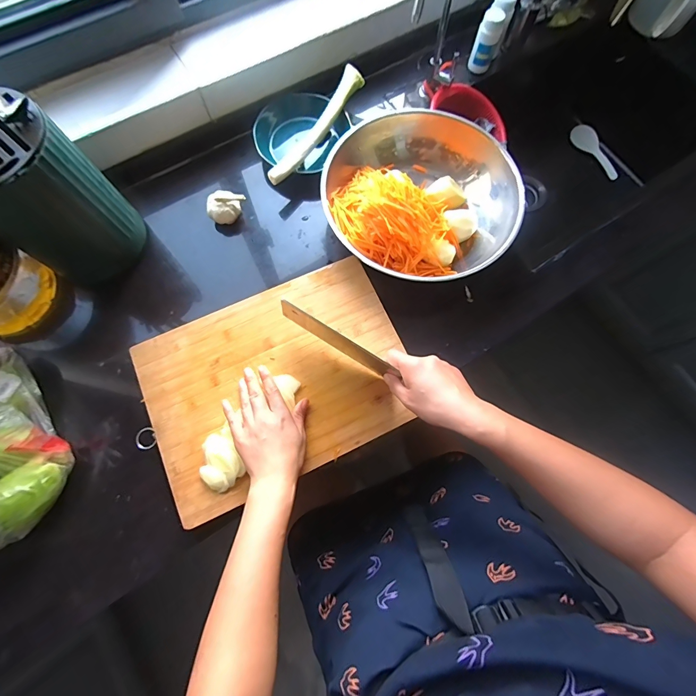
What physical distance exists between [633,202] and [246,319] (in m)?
1.03

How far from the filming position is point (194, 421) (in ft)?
1.61

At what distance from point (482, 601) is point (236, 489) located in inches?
12.33

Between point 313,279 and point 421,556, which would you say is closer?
point 421,556

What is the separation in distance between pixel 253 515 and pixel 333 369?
21.5cm

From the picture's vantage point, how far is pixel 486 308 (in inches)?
22.31

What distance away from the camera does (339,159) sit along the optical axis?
0.60 meters

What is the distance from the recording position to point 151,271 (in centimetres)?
58.8

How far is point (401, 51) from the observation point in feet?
2.39

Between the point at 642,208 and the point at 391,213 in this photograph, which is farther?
the point at 642,208

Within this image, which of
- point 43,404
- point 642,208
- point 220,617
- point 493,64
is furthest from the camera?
point 642,208

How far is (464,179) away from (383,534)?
0.59 m

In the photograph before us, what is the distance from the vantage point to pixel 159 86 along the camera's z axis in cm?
57.1

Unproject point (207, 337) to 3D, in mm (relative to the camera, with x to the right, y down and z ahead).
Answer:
(-210, -15, 524)

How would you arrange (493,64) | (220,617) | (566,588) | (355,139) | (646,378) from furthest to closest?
(646,378), (493,64), (355,139), (566,588), (220,617)

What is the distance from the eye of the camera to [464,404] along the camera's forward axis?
15.10 inches

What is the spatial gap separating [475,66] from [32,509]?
1.02 meters

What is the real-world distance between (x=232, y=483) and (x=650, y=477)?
5.398ft

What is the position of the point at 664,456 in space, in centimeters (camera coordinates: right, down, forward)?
(118.4, 40.7, 131.4)

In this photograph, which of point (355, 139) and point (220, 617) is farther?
point (355, 139)

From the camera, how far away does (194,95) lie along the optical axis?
0.57m

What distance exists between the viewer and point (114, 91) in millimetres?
567

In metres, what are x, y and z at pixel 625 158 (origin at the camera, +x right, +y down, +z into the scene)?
(0.705, -0.481, 0.892)
